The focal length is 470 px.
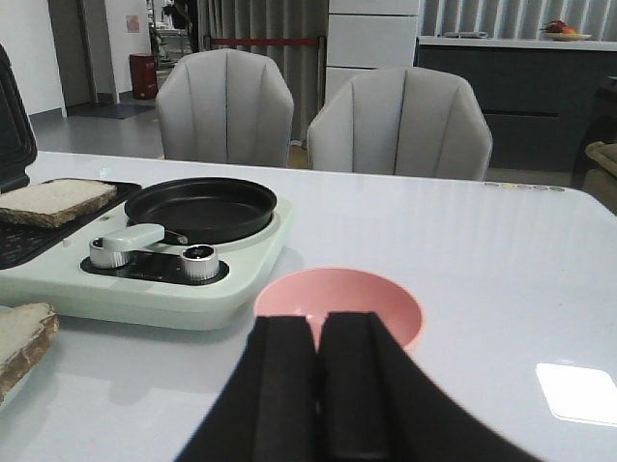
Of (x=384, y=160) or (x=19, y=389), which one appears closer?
(x=19, y=389)

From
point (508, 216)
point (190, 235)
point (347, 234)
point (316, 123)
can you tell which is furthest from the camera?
point (316, 123)

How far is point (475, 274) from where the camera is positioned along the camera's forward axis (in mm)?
557

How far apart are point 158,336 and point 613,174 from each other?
1448mm

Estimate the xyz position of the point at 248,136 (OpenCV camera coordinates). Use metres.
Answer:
(-0.229, -0.357, 1.794)

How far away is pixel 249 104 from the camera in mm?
1760

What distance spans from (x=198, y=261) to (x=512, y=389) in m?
0.27

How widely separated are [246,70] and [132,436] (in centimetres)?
160.7

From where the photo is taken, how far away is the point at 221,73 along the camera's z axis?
1.77 metres

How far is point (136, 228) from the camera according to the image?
0.41m

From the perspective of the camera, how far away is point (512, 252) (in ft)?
2.01

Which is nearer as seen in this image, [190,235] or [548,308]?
[190,235]

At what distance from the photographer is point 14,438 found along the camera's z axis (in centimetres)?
32.2

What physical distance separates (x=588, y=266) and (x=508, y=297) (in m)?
0.15

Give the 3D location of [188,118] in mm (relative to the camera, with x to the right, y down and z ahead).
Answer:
(-440, -412, 1732)

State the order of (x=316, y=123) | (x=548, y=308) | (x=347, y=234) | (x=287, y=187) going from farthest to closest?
(x=316, y=123) → (x=287, y=187) → (x=347, y=234) → (x=548, y=308)

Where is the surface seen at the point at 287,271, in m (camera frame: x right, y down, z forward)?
(-0.024, 0.046, 0.548)

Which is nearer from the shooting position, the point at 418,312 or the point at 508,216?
the point at 418,312

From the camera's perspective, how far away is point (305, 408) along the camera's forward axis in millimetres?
83

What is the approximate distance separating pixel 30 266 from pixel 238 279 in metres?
0.19

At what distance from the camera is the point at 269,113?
67.70 inches

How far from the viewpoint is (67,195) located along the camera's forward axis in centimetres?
55.7

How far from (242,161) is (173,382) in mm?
1512
